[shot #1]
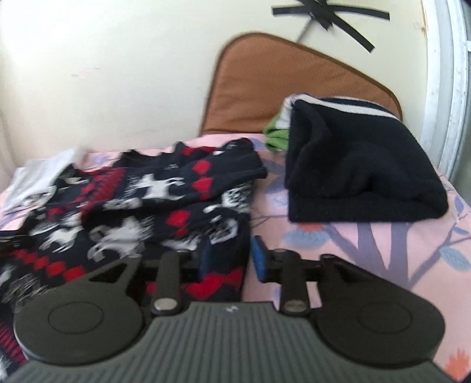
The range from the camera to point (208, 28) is 29 centimetres.
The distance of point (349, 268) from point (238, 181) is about 17 centimetres.
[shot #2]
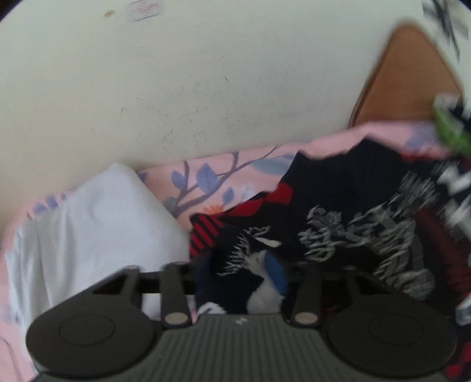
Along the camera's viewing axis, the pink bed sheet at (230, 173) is 25 centimetres out.
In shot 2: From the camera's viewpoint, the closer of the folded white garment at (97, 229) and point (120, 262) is point (120, 262).
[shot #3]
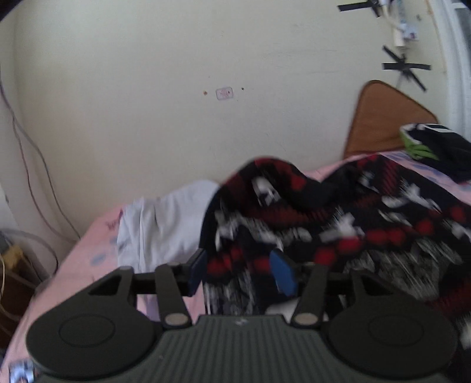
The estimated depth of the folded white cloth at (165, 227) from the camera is 28 centimetres.
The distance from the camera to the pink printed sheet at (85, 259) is 27 centimetres.
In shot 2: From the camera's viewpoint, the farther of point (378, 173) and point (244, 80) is point (244, 80).
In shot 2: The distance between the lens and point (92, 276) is 15 centimetres.
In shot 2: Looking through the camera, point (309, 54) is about 22 centimetres away.
